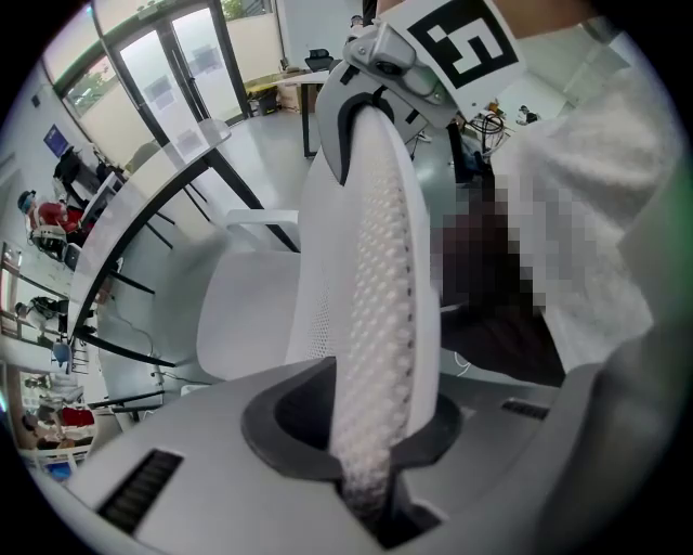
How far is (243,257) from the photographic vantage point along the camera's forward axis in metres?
0.505

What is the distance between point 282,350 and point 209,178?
2.172 m

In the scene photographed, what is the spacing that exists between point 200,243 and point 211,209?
1.224 ft

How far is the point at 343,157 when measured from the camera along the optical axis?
5.16 inches

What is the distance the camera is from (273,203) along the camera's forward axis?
1155 millimetres

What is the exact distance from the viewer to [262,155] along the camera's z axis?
4.775ft

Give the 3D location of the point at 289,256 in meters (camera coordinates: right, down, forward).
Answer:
(-0.177, -0.068, 0.494)

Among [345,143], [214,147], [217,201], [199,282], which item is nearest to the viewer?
[345,143]

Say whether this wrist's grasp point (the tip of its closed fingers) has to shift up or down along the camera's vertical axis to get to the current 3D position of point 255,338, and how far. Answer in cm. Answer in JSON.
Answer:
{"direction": "down", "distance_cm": 12.2}

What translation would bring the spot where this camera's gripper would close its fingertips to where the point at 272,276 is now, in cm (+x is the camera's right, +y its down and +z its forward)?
(-23.7, -5.6, 37.3)

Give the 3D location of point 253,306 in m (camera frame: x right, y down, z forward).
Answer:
(-0.277, 0.085, 0.451)

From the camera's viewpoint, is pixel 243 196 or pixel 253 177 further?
pixel 253 177

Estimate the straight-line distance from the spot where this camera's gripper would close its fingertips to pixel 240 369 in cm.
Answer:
47.1

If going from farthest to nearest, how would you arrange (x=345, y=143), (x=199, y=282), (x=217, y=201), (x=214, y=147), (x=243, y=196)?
(x=217, y=201)
(x=199, y=282)
(x=243, y=196)
(x=214, y=147)
(x=345, y=143)

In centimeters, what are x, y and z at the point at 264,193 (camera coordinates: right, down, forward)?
(-68.0, -70.8, 119.9)

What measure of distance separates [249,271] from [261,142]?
218.5 centimetres

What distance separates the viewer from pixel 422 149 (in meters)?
1.449

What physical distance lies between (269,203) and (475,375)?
183.4 cm

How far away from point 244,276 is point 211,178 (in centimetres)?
186.8

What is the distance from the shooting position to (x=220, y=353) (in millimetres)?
407

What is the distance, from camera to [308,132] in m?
1.146

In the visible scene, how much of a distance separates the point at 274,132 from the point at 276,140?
1.039 ft

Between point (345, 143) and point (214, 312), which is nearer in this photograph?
point (345, 143)

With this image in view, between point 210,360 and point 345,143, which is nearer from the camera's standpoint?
point 345,143

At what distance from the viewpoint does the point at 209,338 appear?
421mm

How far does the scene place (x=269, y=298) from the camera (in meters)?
0.458
